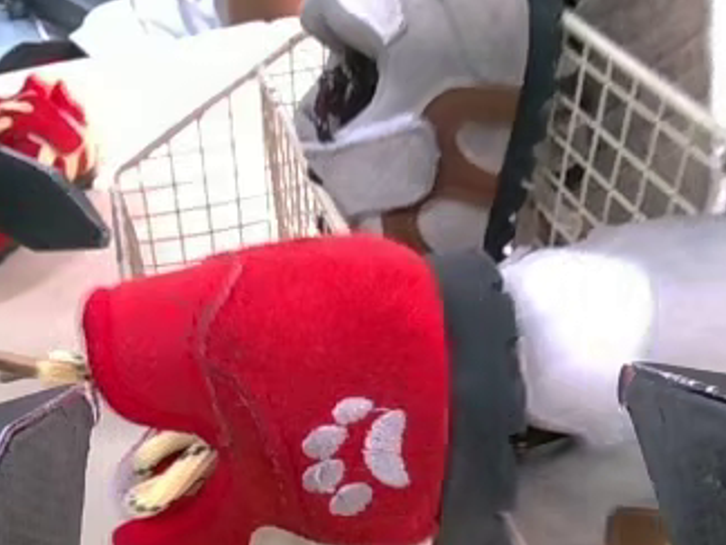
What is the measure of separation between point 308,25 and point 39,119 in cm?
31.3

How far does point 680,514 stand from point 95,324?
0.084 meters

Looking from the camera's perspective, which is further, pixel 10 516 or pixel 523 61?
pixel 523 61

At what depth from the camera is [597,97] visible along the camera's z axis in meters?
0.273

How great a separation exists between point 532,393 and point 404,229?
0.109 metres

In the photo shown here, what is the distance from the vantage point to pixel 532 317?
0.518 ft

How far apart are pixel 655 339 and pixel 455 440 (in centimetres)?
4.2

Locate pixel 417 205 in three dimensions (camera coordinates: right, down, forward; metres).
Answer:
(0.015, -0.019, 0.257)

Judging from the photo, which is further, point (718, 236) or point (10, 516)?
point (718, 236)

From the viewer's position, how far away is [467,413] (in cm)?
14.5

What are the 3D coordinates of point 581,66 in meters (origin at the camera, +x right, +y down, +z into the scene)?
(0.064, -0.060, 0.271)

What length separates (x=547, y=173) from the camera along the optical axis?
0.293 meters

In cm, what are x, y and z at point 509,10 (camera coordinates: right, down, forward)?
(4.0, -7.2, 25.4)

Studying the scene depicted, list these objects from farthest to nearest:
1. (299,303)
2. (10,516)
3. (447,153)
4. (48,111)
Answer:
1. (48,111)
2. (447,153)
3. (299,303)
4. (10,516)

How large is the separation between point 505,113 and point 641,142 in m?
0.045

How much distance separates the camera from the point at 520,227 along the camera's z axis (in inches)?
11.95

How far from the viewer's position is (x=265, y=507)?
14.1 cm

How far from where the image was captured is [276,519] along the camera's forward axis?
141 mm

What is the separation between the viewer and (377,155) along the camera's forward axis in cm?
24.8

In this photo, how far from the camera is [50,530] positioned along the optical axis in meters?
0.083

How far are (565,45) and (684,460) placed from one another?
0.655 ft

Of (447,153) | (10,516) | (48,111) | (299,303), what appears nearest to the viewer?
(10,516)

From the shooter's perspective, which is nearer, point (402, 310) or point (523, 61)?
point (402, 310)
